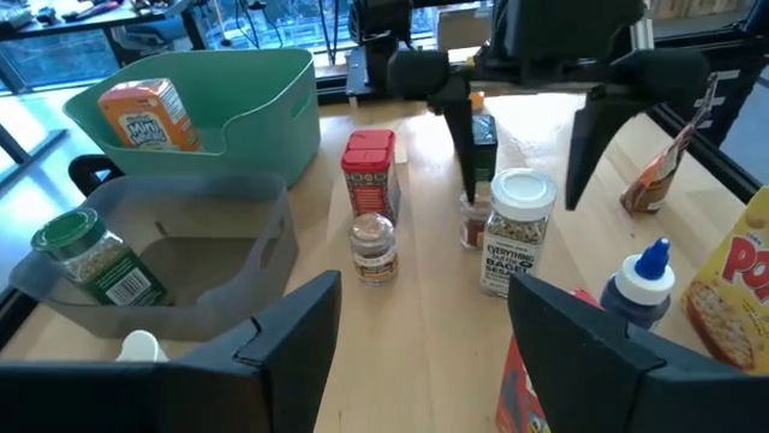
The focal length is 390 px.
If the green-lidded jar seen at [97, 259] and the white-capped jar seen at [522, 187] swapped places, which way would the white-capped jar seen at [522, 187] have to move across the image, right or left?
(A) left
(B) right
A
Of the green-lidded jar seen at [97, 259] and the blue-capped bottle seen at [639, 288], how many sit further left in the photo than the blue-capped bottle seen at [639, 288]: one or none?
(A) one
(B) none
A
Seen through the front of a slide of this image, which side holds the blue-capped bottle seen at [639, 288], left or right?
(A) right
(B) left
A
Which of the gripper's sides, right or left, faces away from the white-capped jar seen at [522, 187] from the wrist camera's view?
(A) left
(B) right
A
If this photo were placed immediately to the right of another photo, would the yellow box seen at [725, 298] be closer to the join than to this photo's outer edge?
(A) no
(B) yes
A
